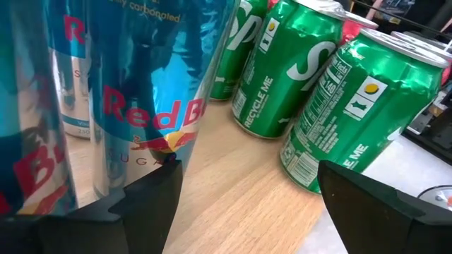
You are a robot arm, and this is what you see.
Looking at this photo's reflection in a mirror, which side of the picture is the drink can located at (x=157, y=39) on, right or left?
right
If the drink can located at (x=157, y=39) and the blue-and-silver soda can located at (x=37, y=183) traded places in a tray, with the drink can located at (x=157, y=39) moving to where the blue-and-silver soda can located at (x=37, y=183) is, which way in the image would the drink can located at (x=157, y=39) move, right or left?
left
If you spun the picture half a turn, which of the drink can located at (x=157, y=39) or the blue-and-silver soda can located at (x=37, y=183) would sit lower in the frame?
the drink can
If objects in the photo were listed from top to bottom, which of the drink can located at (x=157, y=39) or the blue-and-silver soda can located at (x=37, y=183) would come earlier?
the drink can
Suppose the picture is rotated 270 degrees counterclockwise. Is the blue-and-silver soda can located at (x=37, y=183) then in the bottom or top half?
top
